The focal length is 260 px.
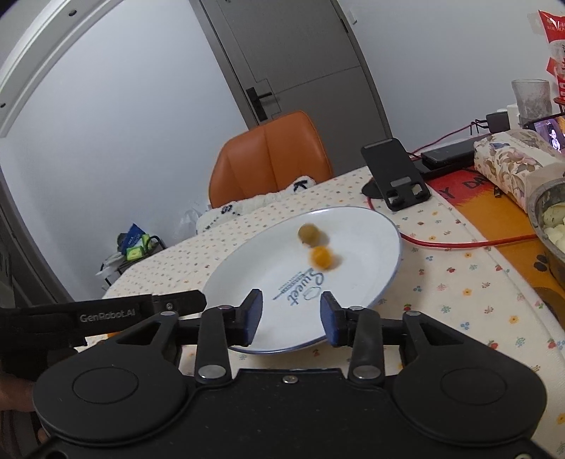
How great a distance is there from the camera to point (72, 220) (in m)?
1.838

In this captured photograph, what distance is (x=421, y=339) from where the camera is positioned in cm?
6.9

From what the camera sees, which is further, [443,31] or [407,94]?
[407,94]

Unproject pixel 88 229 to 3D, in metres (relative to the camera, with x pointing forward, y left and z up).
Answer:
(1.890, 1.841, 0.030)

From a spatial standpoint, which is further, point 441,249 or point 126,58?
point 126,58

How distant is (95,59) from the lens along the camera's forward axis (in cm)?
126.9

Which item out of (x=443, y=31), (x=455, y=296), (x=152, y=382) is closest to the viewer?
(x=152, y=382)

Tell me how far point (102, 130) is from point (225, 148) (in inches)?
56.64

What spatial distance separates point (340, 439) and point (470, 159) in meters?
0.448

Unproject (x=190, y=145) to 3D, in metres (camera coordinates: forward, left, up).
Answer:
(1.669, 0.692, 0.603)

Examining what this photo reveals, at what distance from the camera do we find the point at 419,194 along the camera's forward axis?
0.322 metres

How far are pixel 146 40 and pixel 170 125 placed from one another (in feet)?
2.374

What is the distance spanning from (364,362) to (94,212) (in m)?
2.473

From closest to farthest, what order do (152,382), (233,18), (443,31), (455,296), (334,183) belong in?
(152,382)
(455,296)
(334,183)
(443,31)
(233,18)

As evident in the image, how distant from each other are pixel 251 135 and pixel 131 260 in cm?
148.8

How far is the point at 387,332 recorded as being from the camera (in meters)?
0.086

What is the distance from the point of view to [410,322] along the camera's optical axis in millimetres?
82

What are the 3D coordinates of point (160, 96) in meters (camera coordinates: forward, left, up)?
(1.493, 0.908, 0.952)

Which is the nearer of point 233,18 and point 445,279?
point 445,279

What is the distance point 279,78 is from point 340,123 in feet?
1.653

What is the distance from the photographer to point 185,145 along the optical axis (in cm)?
166.5

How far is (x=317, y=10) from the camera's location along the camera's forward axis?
50.16 inches

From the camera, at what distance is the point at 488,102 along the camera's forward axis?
0.608 metres
